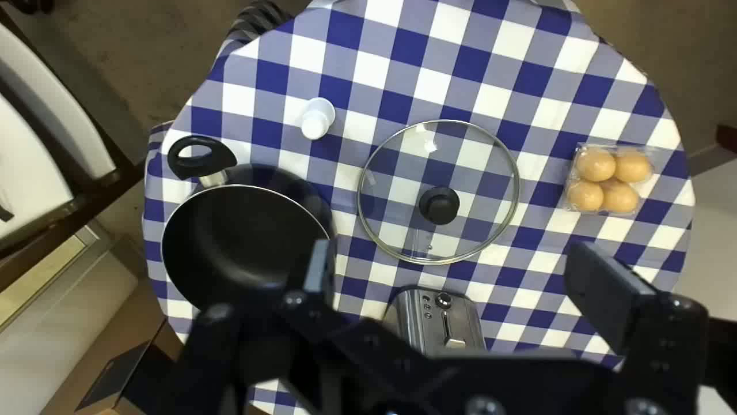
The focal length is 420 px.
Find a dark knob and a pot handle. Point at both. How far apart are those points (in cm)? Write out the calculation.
Dark knob: at (439, 200), depth ≈ 61.0 cm
Pot handle: at (198, 166), depth ≈ 51.5 cm
Offset across the image ≈ 31.2 cm
Depth offset = 61.0 - 51.5 = 9.5 cm
Straight-line distance = √(offset across the image² + depth offset²) = √(31.2² + 9.5²) = 32.6 cm
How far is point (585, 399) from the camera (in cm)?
8.4
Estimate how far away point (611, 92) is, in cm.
57.7
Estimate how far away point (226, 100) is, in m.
0.595
